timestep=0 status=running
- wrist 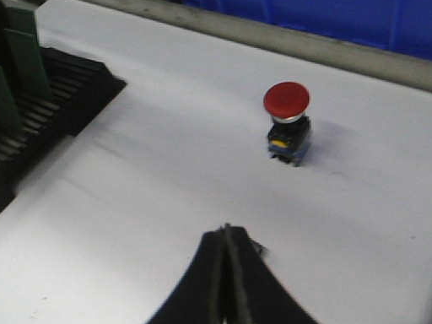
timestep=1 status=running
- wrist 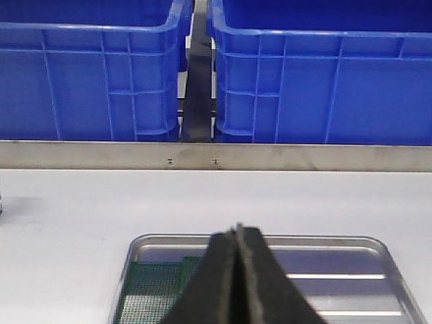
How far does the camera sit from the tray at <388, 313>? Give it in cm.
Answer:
39 centimeters or so.
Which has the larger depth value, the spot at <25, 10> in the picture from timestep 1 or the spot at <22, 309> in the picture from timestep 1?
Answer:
I'd go with the spot at <25, 10> in the picture from timestep 1.
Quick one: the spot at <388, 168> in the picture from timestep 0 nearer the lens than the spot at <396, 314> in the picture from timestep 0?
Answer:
nope
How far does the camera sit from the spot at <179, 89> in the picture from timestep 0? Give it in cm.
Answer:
49 centimeters or so.
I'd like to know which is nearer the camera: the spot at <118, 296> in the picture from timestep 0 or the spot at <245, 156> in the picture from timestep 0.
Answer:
The spot at <118, 296> in the picture from timestep 0.
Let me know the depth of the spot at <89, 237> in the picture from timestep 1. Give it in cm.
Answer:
48 centimeters from the camera.
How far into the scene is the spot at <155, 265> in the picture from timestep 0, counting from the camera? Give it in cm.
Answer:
About 37 centimeters from the camera.
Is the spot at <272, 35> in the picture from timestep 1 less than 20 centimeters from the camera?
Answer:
nope
